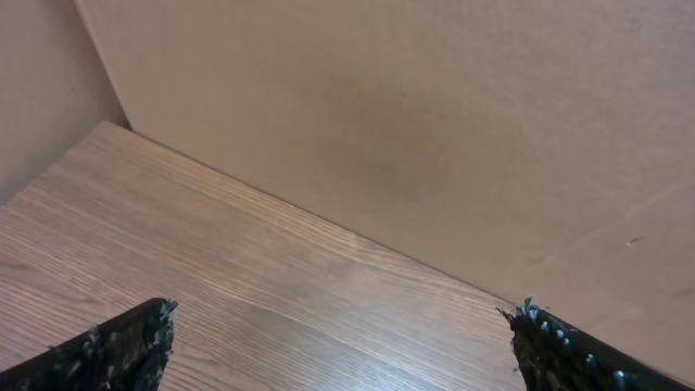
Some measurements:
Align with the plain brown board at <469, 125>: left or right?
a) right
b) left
a) right
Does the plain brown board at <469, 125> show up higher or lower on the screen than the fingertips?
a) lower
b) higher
b) higher
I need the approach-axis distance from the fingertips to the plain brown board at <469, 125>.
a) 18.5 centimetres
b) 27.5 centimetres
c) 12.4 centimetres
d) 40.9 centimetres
b) 27.5 centimetres
